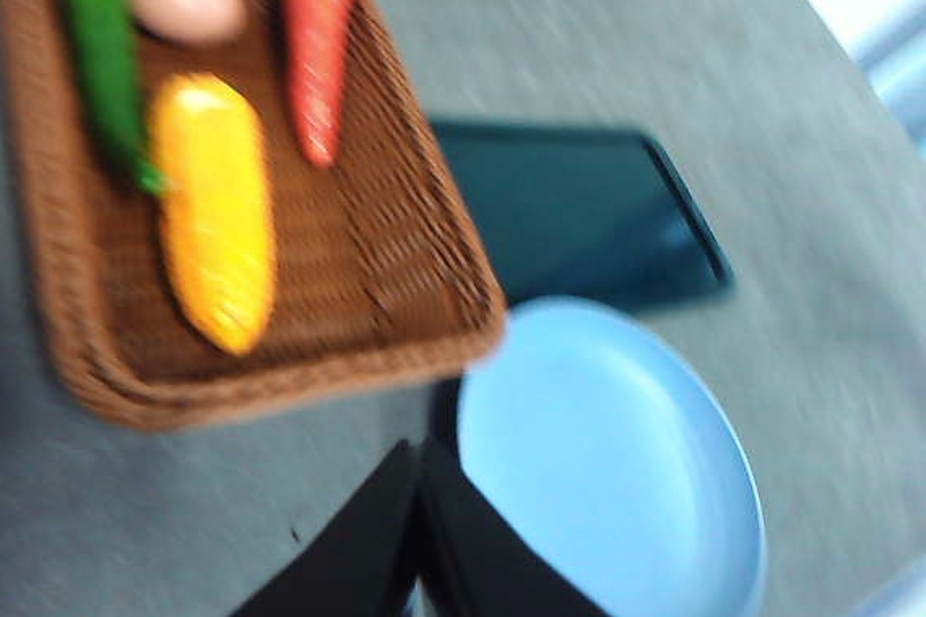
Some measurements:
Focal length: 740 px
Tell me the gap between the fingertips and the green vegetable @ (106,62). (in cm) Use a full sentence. The separation between the fingertips and the green vegetable @ (106,62) measures 30.6 centimetres.
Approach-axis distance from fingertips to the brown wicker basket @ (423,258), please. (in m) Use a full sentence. The approach-axis offset between the TCP and the brown wicker basket @ (423,258) is 0.254 metres.
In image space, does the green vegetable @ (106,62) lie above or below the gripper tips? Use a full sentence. In the image, the green vegetable @ (106,62) is above the gripper tips.
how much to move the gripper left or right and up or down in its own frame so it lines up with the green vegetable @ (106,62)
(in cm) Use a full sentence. Aligning the claw with the green vegetable @ (106,62) in the end effector's frame takes 15.0 centimetres to the left and 4.5 centimetres up.
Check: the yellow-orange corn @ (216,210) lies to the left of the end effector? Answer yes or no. yes
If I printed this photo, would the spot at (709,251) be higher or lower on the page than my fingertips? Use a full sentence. The spot at (709,251) is higher in the photo.
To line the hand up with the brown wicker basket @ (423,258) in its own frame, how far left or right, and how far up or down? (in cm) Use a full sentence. To line the gripper up with the brown wicker basket @ (423,258) in its own frame, it should move 0.1 centimetres to the right and 5.1 centimetres down.
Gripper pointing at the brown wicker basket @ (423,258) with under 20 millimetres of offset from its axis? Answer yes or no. no
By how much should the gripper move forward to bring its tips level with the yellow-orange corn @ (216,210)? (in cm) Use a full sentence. In the pointing direction, the distance still to close between the jaws and the yellow-orange corn @ (216,210) is 20.6 centimetres.
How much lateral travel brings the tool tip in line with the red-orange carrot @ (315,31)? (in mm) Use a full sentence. Laterally, the red-orange carrot @ (315,31) lies away from the gripper tips by 58 millimetres to the left.
